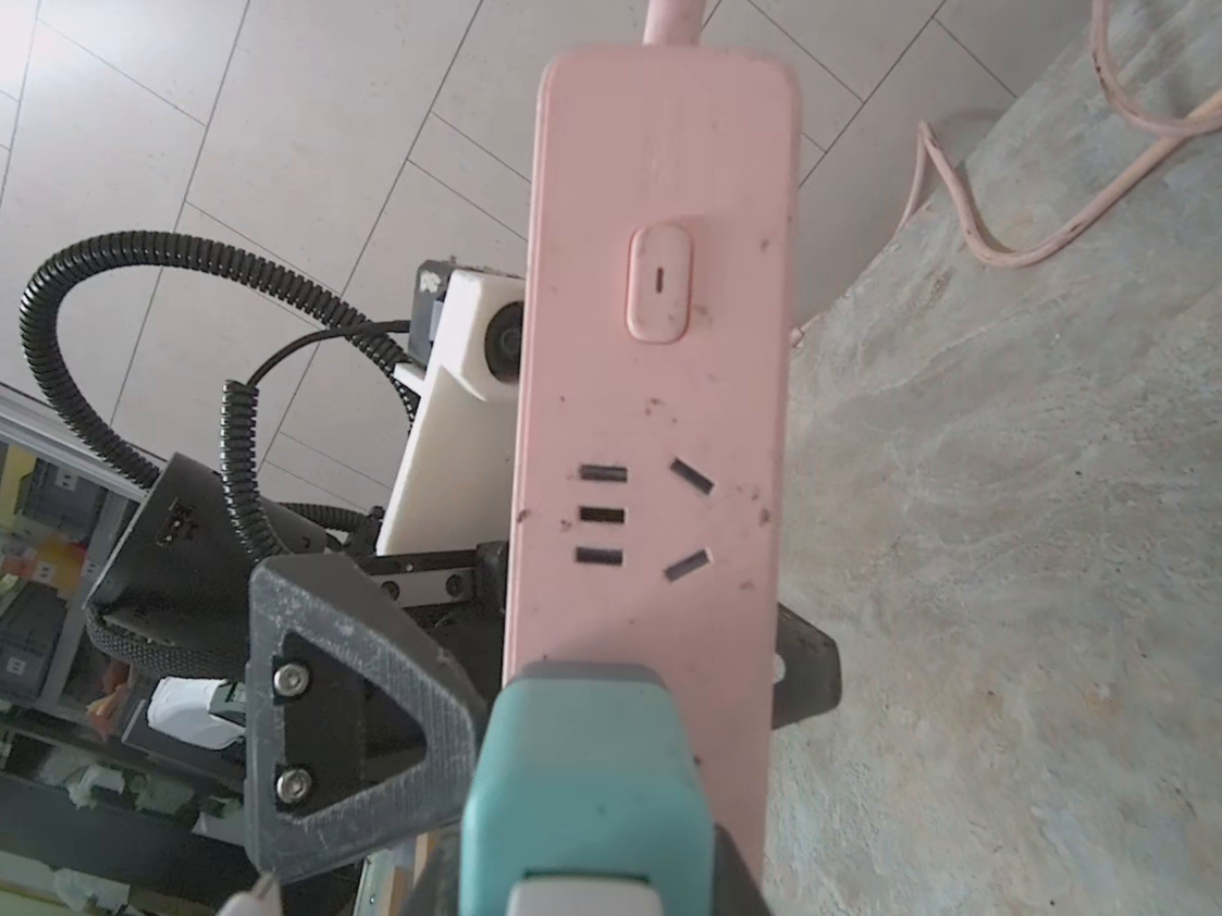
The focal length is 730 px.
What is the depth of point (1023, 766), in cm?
27.4
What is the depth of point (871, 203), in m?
0.55
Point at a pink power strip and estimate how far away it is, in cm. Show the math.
Location: (656, 355)
Edges: (516, 448), (780, 463)
Apparent size = √((780 − 516)² + (463 − 448)²) = 264 px
Physical size ≈ 3.8 cm
Distance = focal length × physical size ÷ apparent size = 730 × 3.8 ÷ 264 = 10.5 cm
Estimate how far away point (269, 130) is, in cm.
53.9
